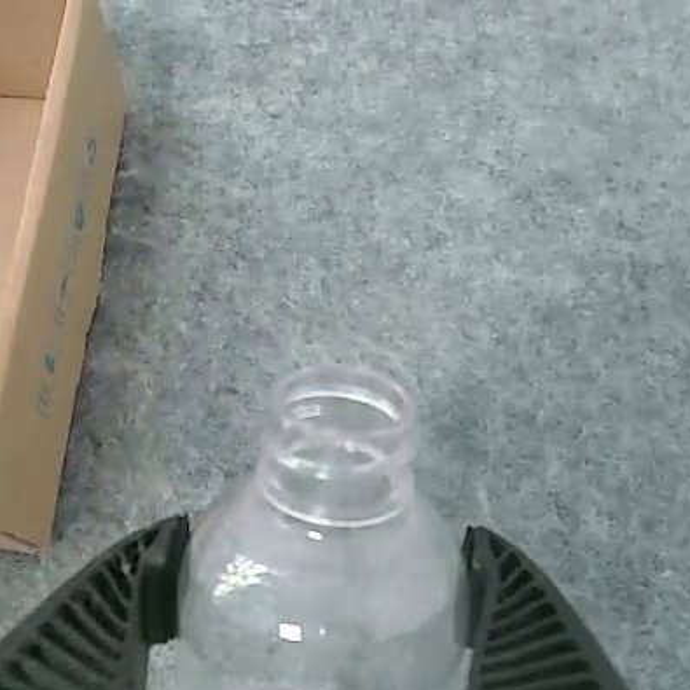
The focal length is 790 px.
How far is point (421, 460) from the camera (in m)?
0.235
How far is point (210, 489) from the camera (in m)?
0.235
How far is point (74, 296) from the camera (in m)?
0.230
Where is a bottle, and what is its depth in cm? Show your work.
Location: (322, 647)
Endpoints: (183, 601), (461, 605)
Span in pixels = √((461 - 183)² + (605 - 601)²) = 278 px
Physical span ≈ 4.4 cm
Distance = focal length · physical span / span in pixels = 790 · 4.4 / 278 = 12.5 cm
